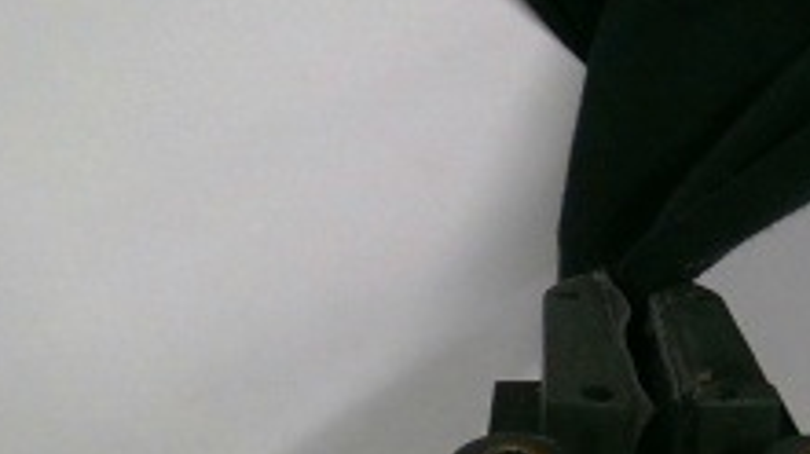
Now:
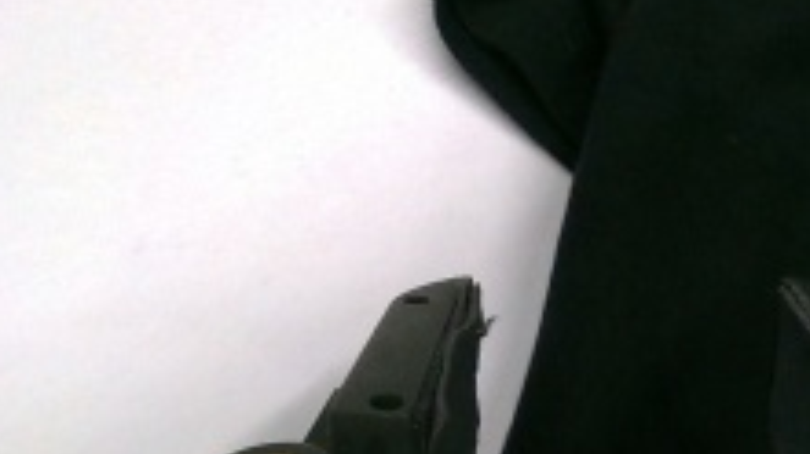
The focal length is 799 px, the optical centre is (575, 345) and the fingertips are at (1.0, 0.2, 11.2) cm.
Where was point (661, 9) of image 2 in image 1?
out of view
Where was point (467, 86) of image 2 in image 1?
[521, 2]
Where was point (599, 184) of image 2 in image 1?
[602, 95]
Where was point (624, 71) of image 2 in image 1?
out of view
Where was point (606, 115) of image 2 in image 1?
[611, 35]
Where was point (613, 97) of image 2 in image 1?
[618, 13]
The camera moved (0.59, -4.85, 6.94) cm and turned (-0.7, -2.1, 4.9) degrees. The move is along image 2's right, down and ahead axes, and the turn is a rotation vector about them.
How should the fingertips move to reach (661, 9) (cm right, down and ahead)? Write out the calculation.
Same point in image 1: out of view, so can't triangulate
Depth by eye: about 16.4 cm
Right of the camera = (x - centre x) * depth / focal length = (661 - 575) * 16.4 / 799 = 1.8 cm
Down from the camera = (y - centre y) * depth / focal length = (9 - 345) * 16.4 / 799 = -6.9 cm
Offset = (right, down, depth) - fingertips = (1.8, -6.9, 16.4) - (1.0, 0.2, 11.2) = (0.8, -7.1, 5.2) cm
Would closing now pinch that exact spot? no
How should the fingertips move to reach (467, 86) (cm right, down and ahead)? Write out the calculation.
Same point in image 1: (521, 2)
Lens distortion: small
With the camera's turn undone = (521, 2) rotated by (0.7, 2.1, -4.9) degrees = (521, -4)
Parallax in y = -4 - 86 = -90 px
Pixels from centre = -4 - 345 = -349 px
Depth = (focal length * move down - pixels from centre * move ahead) / parallax = (799 * (-4.85) - (-349) * 6.94) / (-90) = (-3875.15 - (-2422.06)) / (-90) = -1453.09 / (-90) = 16.1 cm
Right of the camera = (x - centre x) * depth / focal length = (467 - 575) * 16.1 / 799 = -2.2 cm
Down from the camera = (y - centre y) * depth / focal length = (86 - 345) * 16.1 / 799 = -5.2 cm
Offset = (right, down, depth) - fingertips = (-2.2, -5.2, 16.1) - (1.0, 0.2, 11.2) = (-3.2, -5.4, 4.9) cm
Would closing now pinch that exact spot? no
